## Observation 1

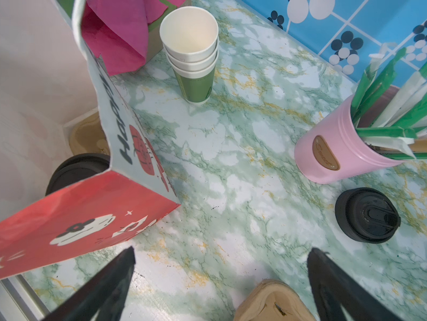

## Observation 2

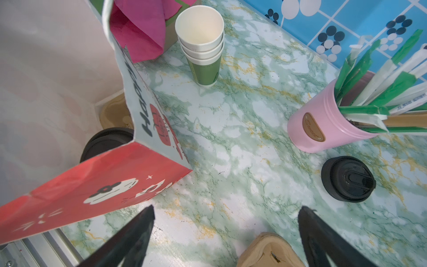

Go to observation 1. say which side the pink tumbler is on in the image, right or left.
right
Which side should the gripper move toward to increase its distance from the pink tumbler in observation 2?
left
